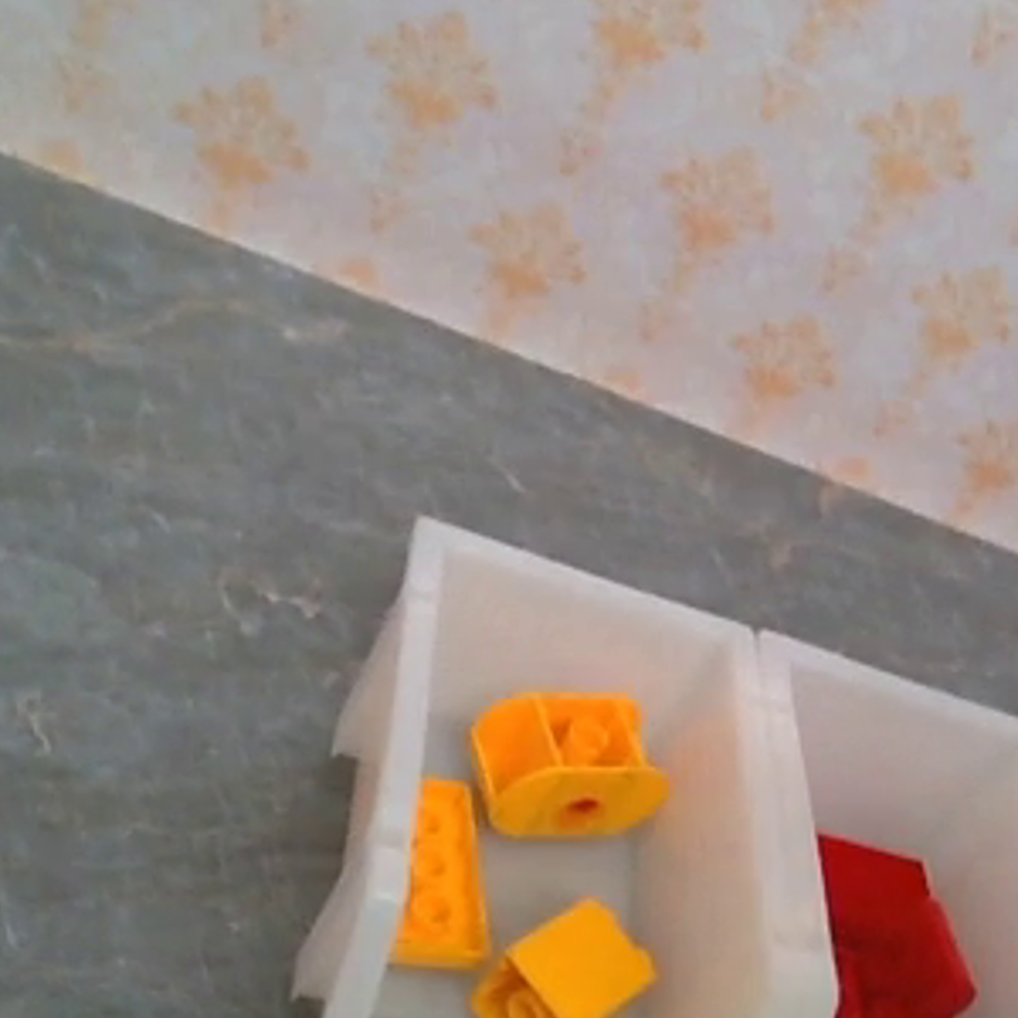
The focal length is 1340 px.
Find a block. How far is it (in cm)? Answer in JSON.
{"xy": [564, 771], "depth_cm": 42.1}
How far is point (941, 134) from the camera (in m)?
0.613
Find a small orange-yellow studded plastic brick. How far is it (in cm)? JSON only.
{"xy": [442, 934], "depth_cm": 39.7}
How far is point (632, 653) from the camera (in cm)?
44.3
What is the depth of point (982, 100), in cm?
60.4
